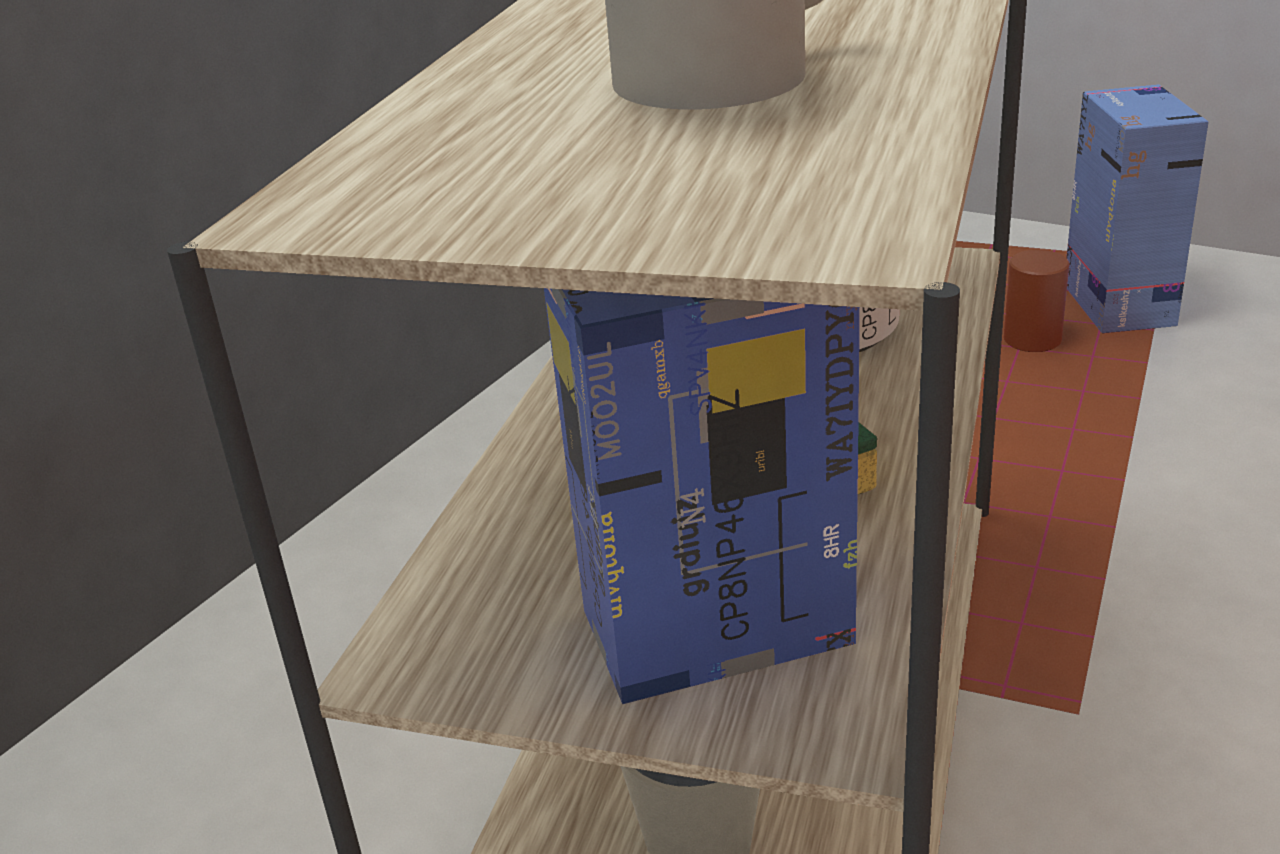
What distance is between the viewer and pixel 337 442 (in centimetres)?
134.6

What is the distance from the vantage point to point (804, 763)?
1.523 ft

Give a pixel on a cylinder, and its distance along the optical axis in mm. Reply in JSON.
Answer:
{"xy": [1036, 300], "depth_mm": 1068}

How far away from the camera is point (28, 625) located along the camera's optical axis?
1.078 metres

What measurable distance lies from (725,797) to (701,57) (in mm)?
332

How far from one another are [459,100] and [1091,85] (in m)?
1.075

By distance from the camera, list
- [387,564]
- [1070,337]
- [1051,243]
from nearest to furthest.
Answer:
[387,564] < [1070,337] < [1051,243]

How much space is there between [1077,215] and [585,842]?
725 millimetres

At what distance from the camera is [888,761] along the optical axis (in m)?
0.462

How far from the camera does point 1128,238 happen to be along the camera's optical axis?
106.7 cm

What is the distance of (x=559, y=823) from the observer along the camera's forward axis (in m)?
0.696

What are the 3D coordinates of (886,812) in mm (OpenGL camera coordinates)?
(127, -198, -685)

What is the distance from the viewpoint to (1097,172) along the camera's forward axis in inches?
42.72

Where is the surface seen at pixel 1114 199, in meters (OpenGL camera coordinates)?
(0.376, 0.180, -1.055)

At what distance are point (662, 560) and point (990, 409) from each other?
45.5cm

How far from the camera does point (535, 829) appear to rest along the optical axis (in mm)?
693

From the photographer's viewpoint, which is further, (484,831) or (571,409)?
(484,831)

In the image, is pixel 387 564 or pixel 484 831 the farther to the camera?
pixel 387 564
